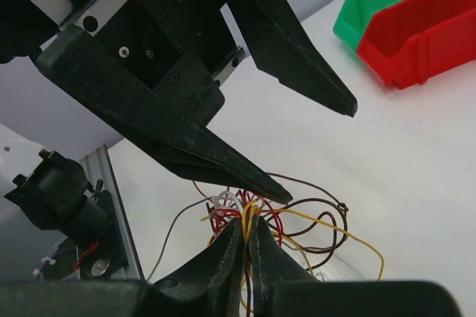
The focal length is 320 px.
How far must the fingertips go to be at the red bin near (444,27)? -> 41.7 centimeters
